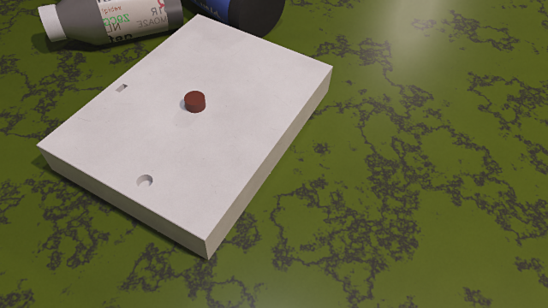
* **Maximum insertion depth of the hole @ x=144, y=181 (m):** 0.007
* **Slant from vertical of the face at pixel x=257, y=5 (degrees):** 0
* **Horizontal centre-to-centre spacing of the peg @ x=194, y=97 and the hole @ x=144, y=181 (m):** 0.073
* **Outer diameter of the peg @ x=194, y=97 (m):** 0.015
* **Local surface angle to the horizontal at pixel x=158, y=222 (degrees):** 90
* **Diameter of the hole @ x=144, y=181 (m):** 0.010
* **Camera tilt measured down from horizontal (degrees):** 52
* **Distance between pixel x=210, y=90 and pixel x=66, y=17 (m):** 0.149
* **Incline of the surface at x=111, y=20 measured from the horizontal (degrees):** 73
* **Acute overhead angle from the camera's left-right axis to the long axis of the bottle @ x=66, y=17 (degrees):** 25
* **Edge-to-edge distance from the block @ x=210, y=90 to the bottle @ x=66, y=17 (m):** 0.013
